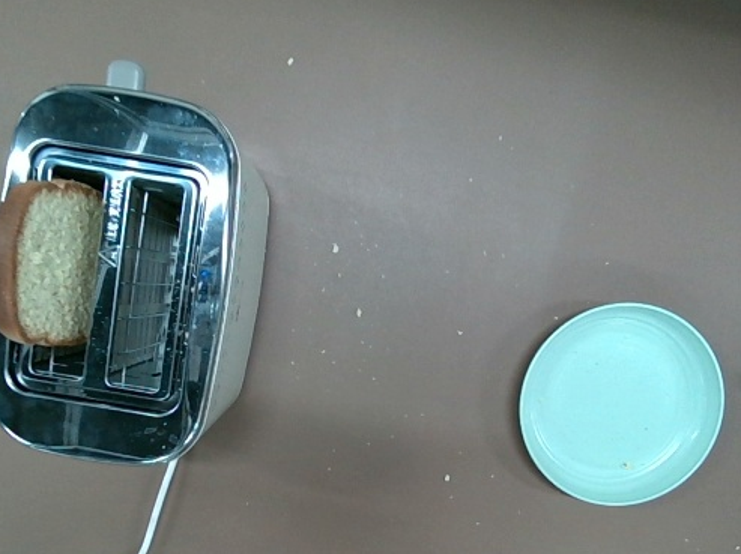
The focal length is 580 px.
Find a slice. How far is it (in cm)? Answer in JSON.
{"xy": [47, 222], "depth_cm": 35.4}
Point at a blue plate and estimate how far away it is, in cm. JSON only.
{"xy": [623, 395], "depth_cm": 57.2}
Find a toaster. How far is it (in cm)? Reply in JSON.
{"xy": [131, 395], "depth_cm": 39.1}
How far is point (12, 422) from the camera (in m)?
0.392
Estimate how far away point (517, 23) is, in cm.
54.1
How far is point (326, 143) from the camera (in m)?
0.552
